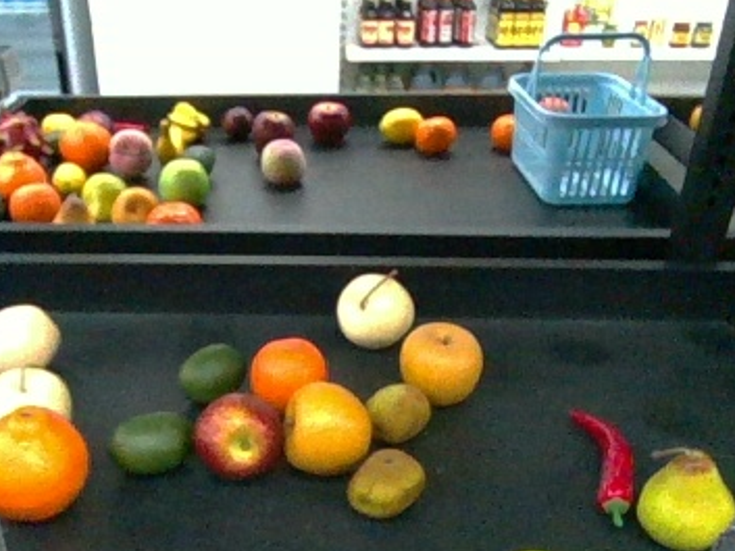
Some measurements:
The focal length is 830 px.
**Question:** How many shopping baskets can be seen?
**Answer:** One

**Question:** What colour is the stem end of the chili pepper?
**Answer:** Green

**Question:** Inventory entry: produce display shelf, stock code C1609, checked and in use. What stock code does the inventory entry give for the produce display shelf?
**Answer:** The stock code is C1609.

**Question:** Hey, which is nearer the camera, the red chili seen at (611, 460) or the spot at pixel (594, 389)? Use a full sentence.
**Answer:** The nearer to the camera, of the red chili seen at (611, 460) and the spot at pixel (594, 389), is the red chili seen at (611, 460).

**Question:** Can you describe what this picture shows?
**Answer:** Assorted fruit and a chili pepper are laid out on black display shelves, with a shopping basket and shelves of bottles and jars behind.

